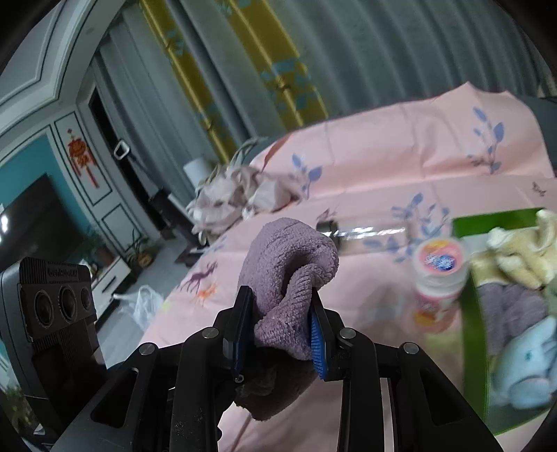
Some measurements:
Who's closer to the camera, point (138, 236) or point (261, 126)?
Point (261, 126)
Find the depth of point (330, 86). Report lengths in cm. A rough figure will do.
About 80cm
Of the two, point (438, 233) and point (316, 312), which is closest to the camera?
Point (316, 312)
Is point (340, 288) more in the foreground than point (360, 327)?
Nope
